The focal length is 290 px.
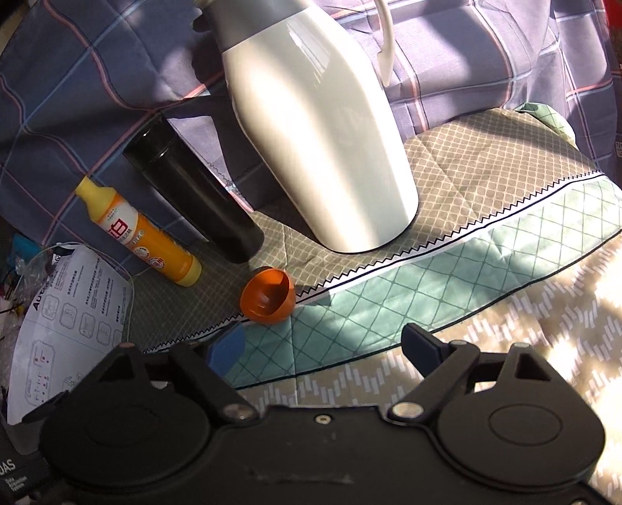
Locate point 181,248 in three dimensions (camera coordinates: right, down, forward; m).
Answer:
(-0.220, -0.012, 0.417)

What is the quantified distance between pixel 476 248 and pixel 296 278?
20.9 centimetres

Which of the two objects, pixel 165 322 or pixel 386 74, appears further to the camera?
pixel 165 322

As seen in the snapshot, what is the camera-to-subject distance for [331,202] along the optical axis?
0.939 feet

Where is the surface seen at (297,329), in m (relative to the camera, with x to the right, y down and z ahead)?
(-0.027, 0.080, 0.309)

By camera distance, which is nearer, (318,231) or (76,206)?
(318,231)

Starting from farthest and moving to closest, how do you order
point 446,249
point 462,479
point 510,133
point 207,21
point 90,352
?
point 90,352 → point 510,133 → point 446,249 → point 207,21 → point 462,479

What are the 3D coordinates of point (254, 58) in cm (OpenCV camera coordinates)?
(-5.2, -15.3, 18.2)

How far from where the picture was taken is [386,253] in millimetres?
317

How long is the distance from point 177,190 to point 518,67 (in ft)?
1.659

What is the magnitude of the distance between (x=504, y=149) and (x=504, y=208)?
0.373ft

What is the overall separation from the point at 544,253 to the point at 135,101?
1.614 feet

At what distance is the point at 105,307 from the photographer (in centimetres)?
43.7

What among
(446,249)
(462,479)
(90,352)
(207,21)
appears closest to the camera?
(462,479)

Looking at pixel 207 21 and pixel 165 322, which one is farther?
pixel 165 322

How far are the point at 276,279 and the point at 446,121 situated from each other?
0.349 meters

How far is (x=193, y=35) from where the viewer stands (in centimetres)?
22.7

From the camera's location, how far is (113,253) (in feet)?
1.564

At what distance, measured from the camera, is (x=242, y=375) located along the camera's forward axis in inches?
11.85

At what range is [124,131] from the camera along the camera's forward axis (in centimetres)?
30.9

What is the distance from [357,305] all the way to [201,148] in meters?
0.301

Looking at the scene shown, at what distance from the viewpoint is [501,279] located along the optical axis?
0.778ft

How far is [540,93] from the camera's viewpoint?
13.24 inches
